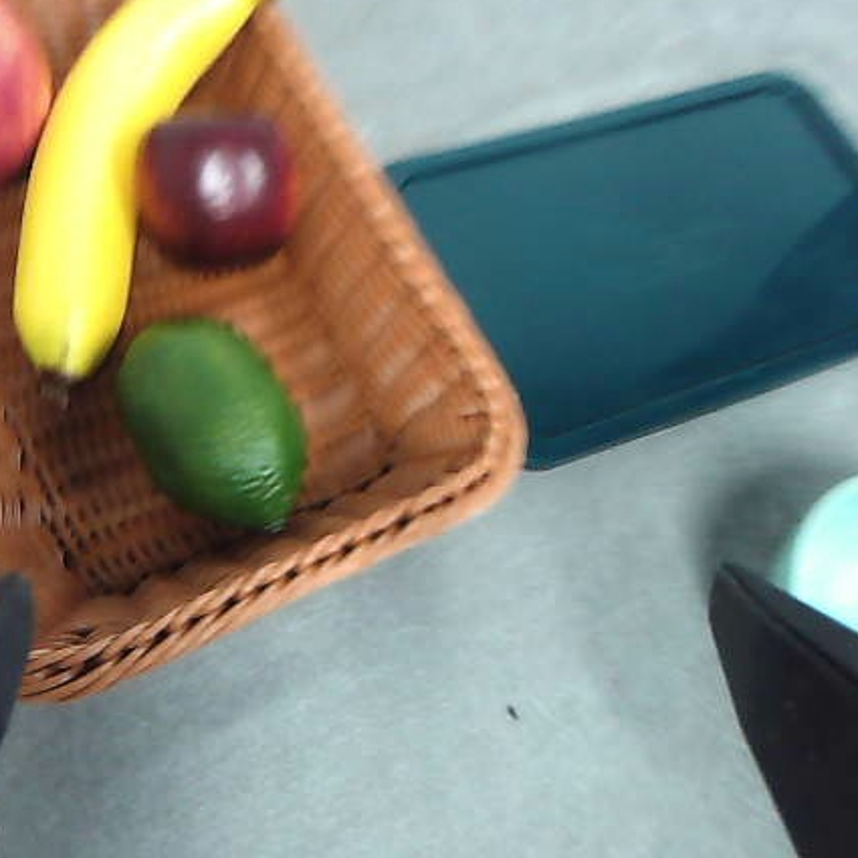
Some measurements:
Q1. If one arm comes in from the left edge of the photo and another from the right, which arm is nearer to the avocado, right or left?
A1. Left

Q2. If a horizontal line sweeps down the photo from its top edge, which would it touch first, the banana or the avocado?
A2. The banana

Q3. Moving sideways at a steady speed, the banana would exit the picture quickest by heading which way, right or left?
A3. Left

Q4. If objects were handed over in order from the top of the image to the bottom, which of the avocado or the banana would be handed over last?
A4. The avocado

